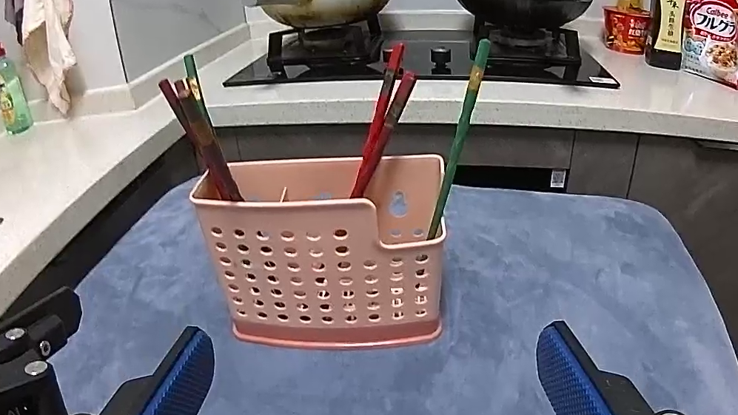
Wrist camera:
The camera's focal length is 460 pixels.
(1) With only the camera's flash as light, would the black hob near <351, 52> receive less flash light than the green chopstick near <482, 49>? Format: JSON
Solution: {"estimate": "yes"}
(2) If a finger tracing straight across the picture must touch the green chopstick near <482, 49> before the black hob near <351, 52>, does it start from the right or left? Format: JSON
Solution: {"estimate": "right"}
(3) Would nudging the black hob near <351, 52> rightward in the camera's view give it more room from the green chopstick near <482, 49>? Format: JSON
Solution: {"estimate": "no"}
